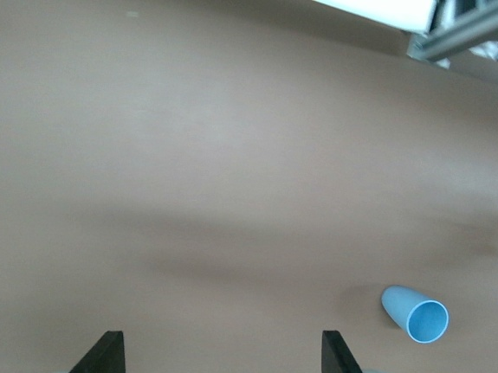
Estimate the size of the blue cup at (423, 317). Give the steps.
Actual size ≈ 12.0 cm
Edge pixels: (391, 285), (441, 335)
Size in the image = √((441 − 391)² + (335 − 285)²) = 71 px
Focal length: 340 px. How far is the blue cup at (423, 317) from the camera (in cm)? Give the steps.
Depth = focal length × actual size / size in the image = 340 × 12.0 / 71 = 57.5 cm
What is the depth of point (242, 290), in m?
0.615
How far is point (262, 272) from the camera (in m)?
0.615
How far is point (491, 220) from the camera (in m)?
0.671
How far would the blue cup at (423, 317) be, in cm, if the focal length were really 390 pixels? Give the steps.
Depth = focal length × actual size / size in the image = 390 × 12.0 / 71 = 65.9 cm
